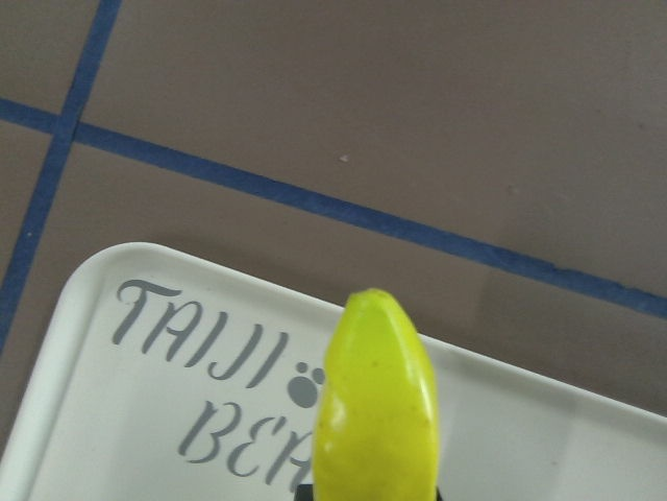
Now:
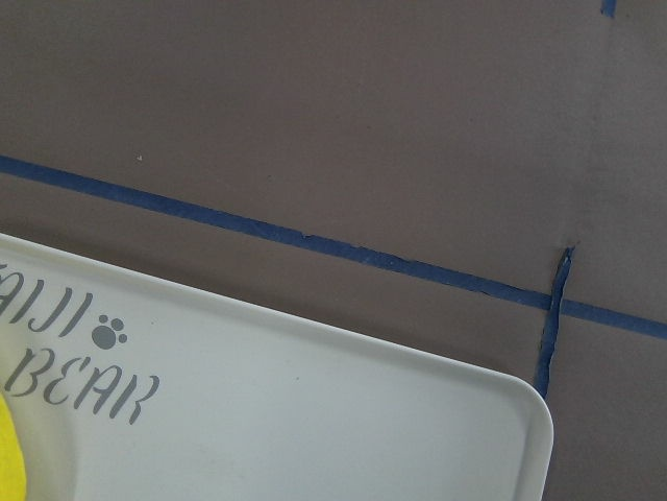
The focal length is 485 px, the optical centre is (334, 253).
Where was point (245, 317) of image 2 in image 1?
[482, 375]
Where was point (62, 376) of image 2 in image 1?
[250, 440]
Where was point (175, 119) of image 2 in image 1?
[392, 109]
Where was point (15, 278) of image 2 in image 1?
[191, 308]
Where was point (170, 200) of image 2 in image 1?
[385, 216]
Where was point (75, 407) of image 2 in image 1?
[267, 482]
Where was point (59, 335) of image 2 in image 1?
[247, 386]
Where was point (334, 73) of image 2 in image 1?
[597, 52]
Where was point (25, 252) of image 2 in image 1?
[207, 277]
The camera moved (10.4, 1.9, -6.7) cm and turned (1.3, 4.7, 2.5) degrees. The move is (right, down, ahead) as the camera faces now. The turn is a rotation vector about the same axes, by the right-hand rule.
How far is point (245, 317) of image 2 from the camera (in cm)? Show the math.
Same point in image 1: (482, 375)
Lens distortion: small
With the camera's turn undone = (482, 375) rotated by (-1.3, -4.7, -2.5) degrees = (445, 378)
Disparity in x = 445 − 245 = 200 px
Pixels from centre = 445 − 334 = 111 px
Depth = (focal length × move right − pixels from centre × move ahead) / disparity = (485 × 10.4 − 111 × (-6.7)) / 200 = (5044 − (-743.7)) / 200 = 5787.7 / 200 = 28.9 cm
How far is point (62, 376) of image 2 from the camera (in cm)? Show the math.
Same point in image 1: (250, 440)
Lens distortion: small
With the camera's turn undone = (250, 440) rotated by (-1.3, -4.7, -2.5) degrees = (216, 461)
Disparity in x = 216 − 62 = 154 px
Pixels from centre = 216 − 334 = -118 px
Depth = (focal length × move right − pixels from centre × move ahead) / disparity = (485 × 10.4 − (-118) × (-6.7)) / 154 = (5044 − 790.6) / 154 = 4253.4 / 154 = 27.6 cm
